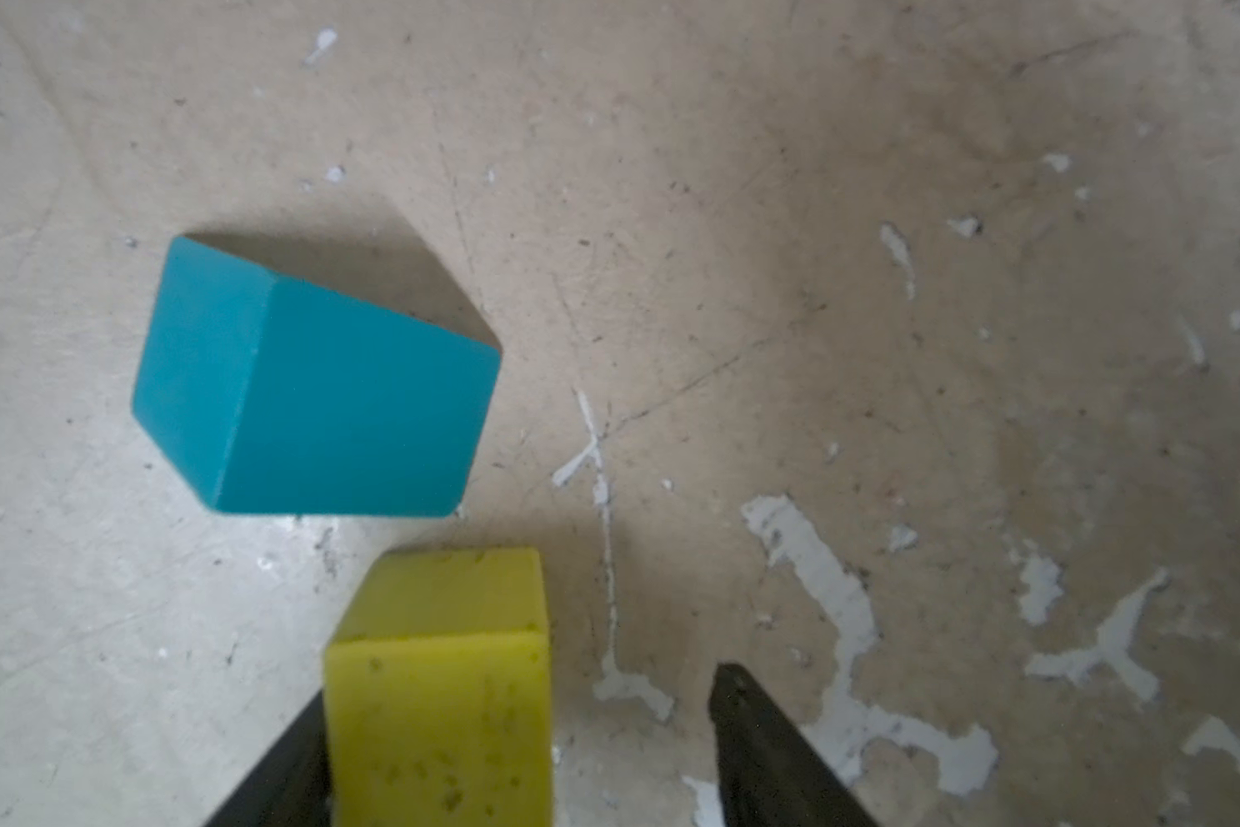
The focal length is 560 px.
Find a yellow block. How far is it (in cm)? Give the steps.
Position in the image: (435, 666)
Opposite edges: (325, 709), (550, 699)
Size in pixels = √((550 − 325)² + (709 − 699)²) = 225 px
True size ≈ 2.9 cm
Depth = focal length × true size ÷ size in pixels = 560 × 2.9 ÷ 225 = 7.2 cm
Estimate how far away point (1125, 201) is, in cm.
10.2
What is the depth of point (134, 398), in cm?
9.5
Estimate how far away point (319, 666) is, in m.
0.102
